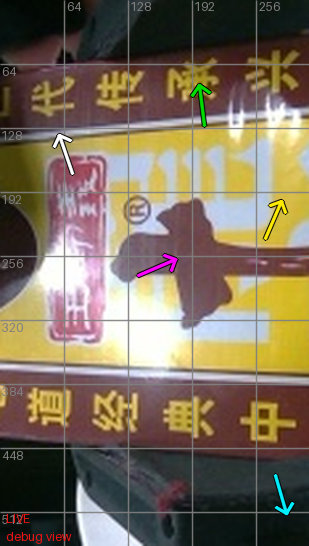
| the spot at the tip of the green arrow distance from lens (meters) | 0.090 |
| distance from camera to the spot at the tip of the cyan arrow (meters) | 0.070 |
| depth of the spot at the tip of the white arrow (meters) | 0.094 |
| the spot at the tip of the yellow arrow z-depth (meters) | 0.086 |
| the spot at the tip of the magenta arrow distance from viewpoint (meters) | 0.089 |
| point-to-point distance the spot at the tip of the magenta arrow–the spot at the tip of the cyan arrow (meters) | 0.039 |
